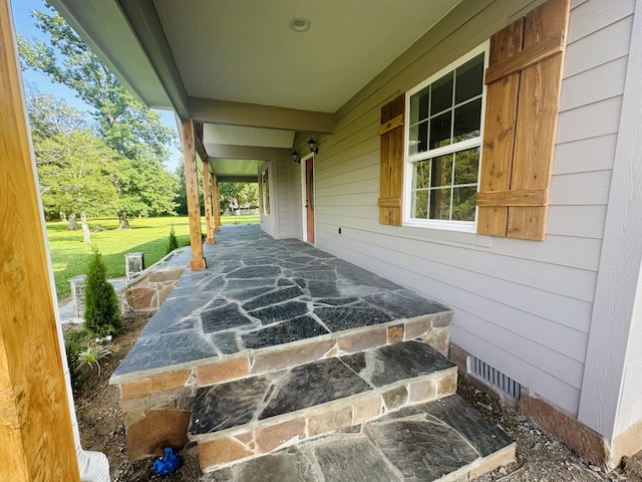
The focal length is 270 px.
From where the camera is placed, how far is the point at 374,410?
1.65m

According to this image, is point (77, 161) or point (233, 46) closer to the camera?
point (233, 46)

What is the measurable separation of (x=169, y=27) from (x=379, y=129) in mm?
2279

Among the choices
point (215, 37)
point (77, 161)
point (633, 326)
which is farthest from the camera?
point (77, 161)

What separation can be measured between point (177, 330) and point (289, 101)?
11.0 ft

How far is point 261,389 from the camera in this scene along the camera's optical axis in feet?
5.45

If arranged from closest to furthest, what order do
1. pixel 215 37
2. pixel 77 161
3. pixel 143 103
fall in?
1. pixel 215 37
2. pixel 143 103
3. pixel 77 161

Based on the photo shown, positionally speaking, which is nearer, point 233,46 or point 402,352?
point 402,352

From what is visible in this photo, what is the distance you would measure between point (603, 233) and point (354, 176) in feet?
9.41

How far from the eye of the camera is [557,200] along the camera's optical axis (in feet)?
5.19

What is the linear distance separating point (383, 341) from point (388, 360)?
0.20 meters

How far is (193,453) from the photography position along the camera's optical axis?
1.66 meters

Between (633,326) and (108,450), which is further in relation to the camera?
(108,450)

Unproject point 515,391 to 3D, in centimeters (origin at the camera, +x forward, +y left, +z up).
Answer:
(191, -140, -108)

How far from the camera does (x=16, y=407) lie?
1.78ft

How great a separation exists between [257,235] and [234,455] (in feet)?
24.5

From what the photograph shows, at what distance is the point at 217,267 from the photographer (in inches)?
165

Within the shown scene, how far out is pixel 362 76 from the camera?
129 inches

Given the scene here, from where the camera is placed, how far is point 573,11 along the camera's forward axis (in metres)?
1.46

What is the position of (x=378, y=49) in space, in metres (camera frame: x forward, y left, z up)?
(2.73, -0.59, 1.96)

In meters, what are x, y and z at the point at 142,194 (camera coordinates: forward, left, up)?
(16.72, 11.18, 2.93)

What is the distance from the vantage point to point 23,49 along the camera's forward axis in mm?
9617

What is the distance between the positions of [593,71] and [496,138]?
538 millimetres
